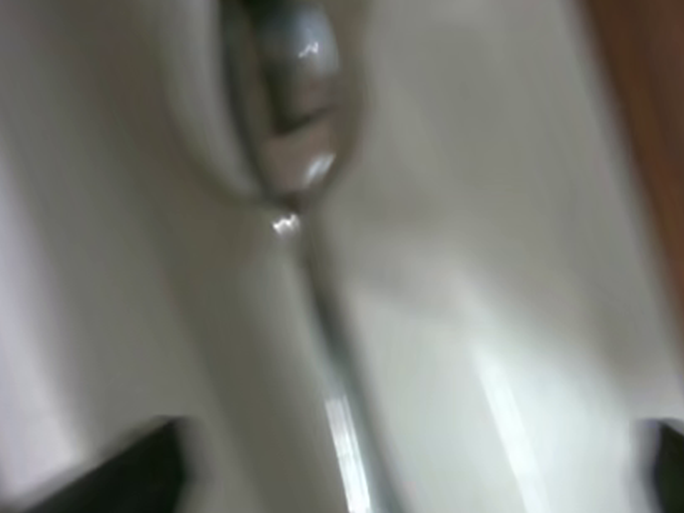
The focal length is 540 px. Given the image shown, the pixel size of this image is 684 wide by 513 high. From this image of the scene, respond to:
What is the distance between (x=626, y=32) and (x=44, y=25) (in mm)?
177

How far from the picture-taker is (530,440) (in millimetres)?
167

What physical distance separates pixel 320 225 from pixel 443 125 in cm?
4.8

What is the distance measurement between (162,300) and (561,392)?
0.404 feet

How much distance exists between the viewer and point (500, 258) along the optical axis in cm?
16.3

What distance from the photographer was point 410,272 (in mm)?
159

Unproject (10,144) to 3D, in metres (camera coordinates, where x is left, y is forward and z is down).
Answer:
(0.079, 0.139, -0.027)

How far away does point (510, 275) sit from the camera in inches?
6.47

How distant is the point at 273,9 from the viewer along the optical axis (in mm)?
149

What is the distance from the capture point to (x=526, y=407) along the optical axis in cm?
16.7

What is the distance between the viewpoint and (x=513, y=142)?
0.164 meters

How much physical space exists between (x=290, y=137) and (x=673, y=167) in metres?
0.136

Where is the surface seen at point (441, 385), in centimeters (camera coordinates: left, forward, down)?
(-3.0, 16.0, 3.9)

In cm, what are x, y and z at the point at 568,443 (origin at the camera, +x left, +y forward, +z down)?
(-7.3, 16.8, 6.1)

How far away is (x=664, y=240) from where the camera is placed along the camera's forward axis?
0.584 ft

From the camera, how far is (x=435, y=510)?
0.159 metres

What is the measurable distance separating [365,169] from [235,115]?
0.125ft

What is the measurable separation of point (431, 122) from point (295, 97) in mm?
40
